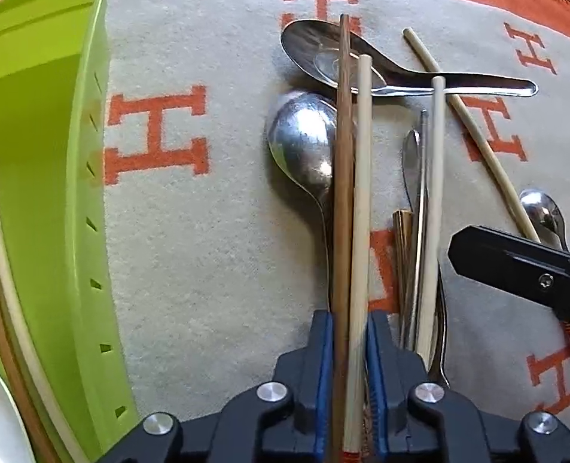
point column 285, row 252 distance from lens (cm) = 14.2
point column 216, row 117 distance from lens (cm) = 15.3
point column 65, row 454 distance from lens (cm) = 10.3
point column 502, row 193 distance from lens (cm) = 16.7
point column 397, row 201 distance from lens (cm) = 15.5
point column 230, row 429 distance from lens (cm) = 6.8
